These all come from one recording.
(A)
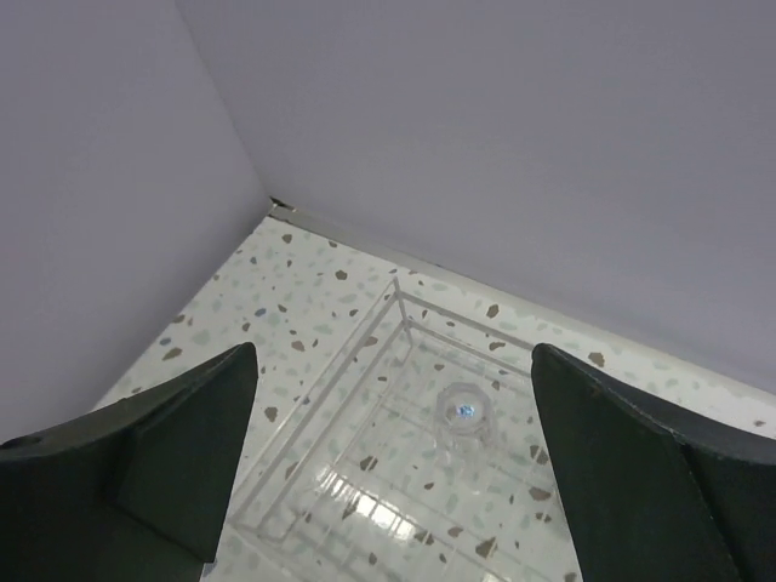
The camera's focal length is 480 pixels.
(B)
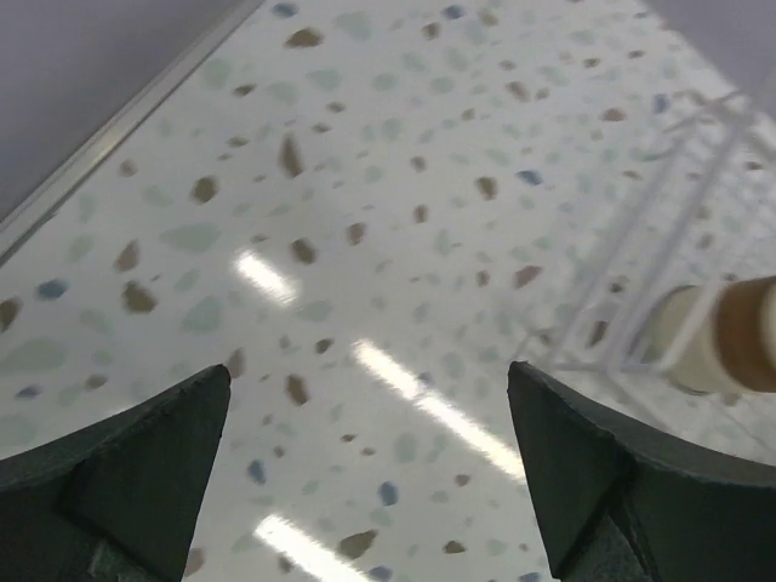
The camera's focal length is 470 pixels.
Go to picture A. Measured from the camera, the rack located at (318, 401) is 54.6 cm away.
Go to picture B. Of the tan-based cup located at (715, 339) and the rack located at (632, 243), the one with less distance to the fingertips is the tan-based cup.
